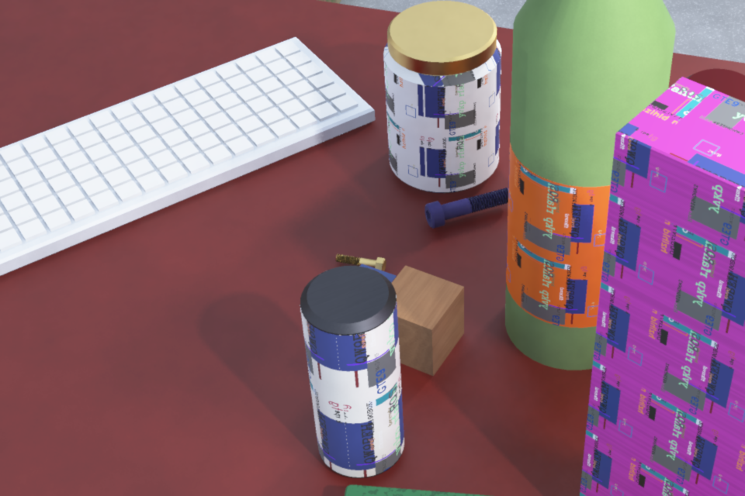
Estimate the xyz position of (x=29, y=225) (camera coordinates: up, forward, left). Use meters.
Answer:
(0.016, 0.927, 0.251)

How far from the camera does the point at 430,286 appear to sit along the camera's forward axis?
32.35 inches

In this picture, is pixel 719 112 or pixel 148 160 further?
pixel 148 160

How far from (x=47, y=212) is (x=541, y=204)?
394 mm

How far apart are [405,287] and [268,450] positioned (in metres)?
0.137

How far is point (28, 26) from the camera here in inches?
45.62

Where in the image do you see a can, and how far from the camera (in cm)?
(354,370), 69.5 cm

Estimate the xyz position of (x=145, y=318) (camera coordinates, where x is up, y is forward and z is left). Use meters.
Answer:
(-0.049, 0.875, 0.157)

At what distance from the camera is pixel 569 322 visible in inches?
31.13

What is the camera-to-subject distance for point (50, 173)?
97.1cm

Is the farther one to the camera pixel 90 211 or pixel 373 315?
pixel 90 211

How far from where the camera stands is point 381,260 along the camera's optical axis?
89.2 centimetres

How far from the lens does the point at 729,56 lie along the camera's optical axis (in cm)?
245.8

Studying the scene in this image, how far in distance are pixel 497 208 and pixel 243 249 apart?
7.51 inches

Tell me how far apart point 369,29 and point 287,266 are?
0.310 m

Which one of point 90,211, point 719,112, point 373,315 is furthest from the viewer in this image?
point 90,211

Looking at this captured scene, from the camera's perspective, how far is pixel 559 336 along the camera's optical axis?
0.801 m

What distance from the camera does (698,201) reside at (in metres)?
0.524
